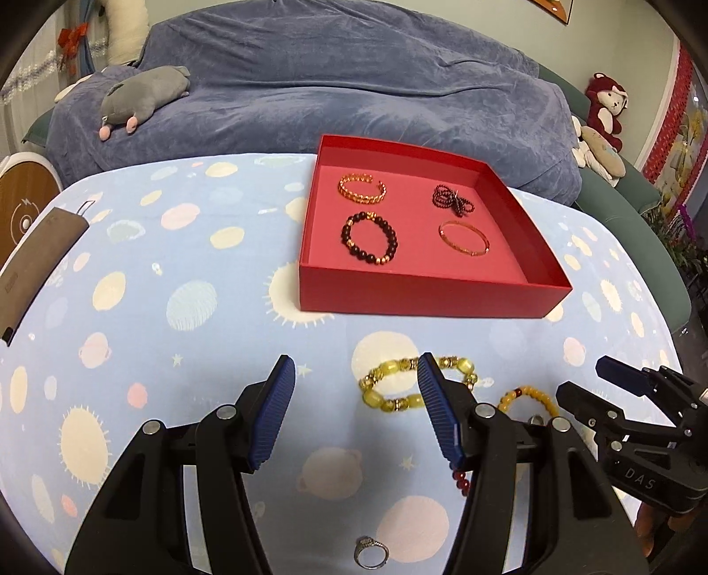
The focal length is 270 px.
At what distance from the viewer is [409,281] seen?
17.6cm

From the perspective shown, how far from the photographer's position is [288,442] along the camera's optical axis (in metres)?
0.14

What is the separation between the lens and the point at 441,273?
24.7 centimetres

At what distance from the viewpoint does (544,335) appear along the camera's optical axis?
8.61 inches

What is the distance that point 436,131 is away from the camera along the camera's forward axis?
0.73 metres

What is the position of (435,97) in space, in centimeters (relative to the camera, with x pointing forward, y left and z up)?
(92.0, -34.4, 81.1)

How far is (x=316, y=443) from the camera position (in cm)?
14.4

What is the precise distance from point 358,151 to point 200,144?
0.61m

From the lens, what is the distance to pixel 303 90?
0.79 meters

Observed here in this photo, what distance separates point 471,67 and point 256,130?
1.04 meters

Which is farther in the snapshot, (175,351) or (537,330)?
(537,330)

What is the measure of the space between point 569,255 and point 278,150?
743 mm

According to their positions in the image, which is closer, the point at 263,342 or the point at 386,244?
the point at 263,342

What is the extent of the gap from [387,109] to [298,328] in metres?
0.82

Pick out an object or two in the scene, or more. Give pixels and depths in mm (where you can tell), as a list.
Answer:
- thin gold bangle [465, 238]
- red tray [425, 301]: 195 mm
- table [177, 274]: 204 mm
- black-and-gold bracelet [370, 239]
- gold cuff [362, 189]: 318 mm

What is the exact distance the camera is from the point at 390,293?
7.33 inches

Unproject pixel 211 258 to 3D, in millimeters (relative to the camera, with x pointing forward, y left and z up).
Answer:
(221, 129, 26)

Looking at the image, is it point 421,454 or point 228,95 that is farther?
point 228,95
